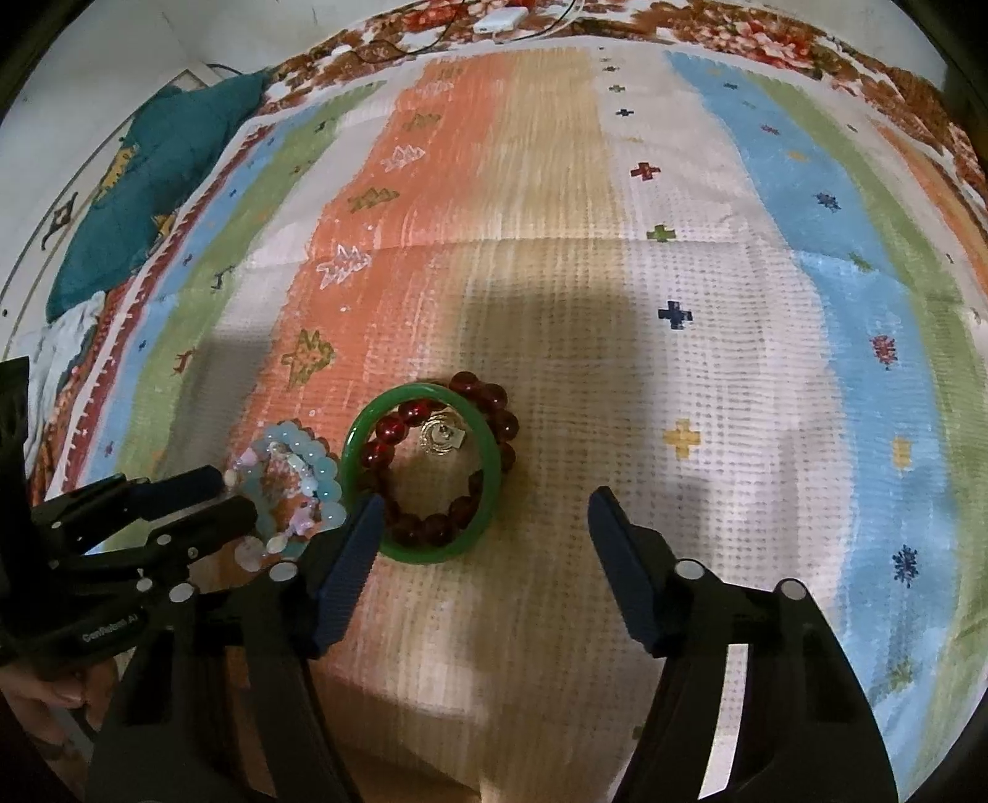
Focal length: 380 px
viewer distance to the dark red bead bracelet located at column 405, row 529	144 mm.
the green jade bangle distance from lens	158 mm.
